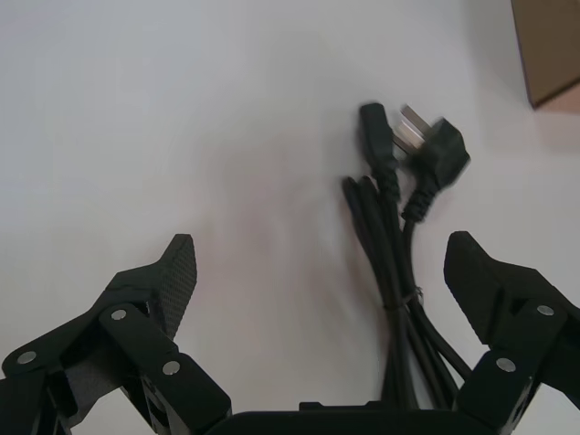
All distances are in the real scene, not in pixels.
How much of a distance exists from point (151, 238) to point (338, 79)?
0.139 metres

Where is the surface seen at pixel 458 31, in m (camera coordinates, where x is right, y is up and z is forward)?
(0.113, 0.125, 0.266)

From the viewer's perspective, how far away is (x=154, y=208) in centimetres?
19.6

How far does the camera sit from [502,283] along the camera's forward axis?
111 mm

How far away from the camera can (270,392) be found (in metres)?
0.191

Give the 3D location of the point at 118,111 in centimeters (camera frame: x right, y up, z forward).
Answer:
(-8.6, 5.3, 20.1)

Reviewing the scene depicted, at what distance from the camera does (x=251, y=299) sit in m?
0.198

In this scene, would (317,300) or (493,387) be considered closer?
(493,387)

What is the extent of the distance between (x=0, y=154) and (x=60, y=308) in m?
0.076

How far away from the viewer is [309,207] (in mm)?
215

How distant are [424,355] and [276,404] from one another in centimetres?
7.8

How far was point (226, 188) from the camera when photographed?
20.7cm

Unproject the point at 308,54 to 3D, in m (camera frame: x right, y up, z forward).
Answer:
(0.011, 0.096, 0.234)

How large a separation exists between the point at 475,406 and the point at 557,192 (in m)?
0.243

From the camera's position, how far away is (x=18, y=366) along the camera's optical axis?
0.084 metres

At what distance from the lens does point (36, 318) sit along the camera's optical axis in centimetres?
17.4

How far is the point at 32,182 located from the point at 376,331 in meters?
0.183

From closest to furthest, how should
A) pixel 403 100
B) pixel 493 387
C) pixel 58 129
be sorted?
pixel 493 387 < pixel 58 129 < pixel 403 100

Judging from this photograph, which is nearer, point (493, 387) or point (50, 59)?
point (493, 387)

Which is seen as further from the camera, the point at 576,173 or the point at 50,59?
the point at 576,173

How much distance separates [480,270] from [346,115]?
13.7 centimetres

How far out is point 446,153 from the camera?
0.221 meters

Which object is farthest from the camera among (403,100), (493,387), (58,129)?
(403,100)
